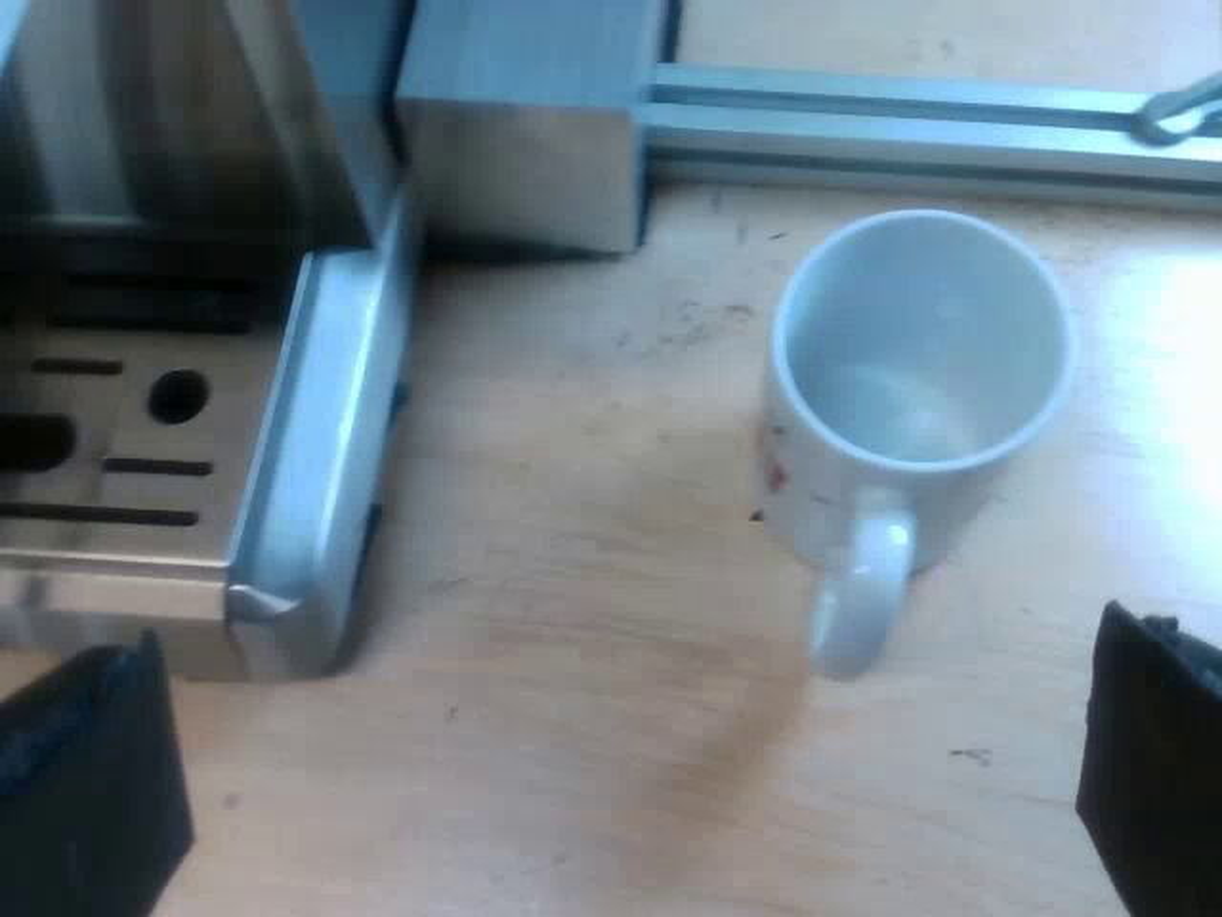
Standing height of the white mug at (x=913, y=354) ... 9.6cm
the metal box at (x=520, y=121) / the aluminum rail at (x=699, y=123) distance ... 8.4cm
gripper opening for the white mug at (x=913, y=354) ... 7.5cm
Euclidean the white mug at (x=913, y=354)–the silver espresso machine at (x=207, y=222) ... 23.7cm
